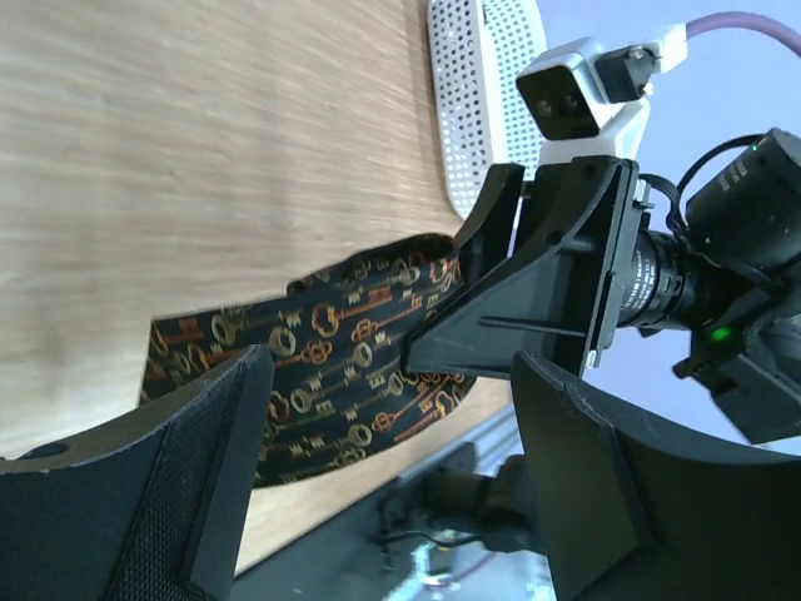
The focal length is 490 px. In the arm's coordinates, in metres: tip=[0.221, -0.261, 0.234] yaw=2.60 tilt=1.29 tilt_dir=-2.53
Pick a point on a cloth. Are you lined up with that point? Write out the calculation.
Cloth: at (343, 400)
Where the gripper would land if lowered straight down: (74, 379)
Gap right in the image ≈ 0.025 m
Gap up in the image ≈ -0.011 m
Image right, in the arm's axes = (cos(yaw), sin(yaw)) = (cos(2.60), sin(2.60)) = (-0.857, 0.516)
Image up, in the arm's axes = (-sin(yaw), cos(yaw)) = (-0.516, -0.857)
Move = gap right × image right + gap up × image up = 0.025 × (-0.857, 0.516) + (-0.011) × (-0.516, -0.857) = (-0.016, 0.022) m
Target = tip + move = (0.221, -0.261) + (-0.016, 0.022) = (0.205, -0.239) m
Distance to move = √((-0.016)² + 0.022²) = 0.027 m
Lined up (within 0.02 m)? 0.027 ≥ 0.02, so no
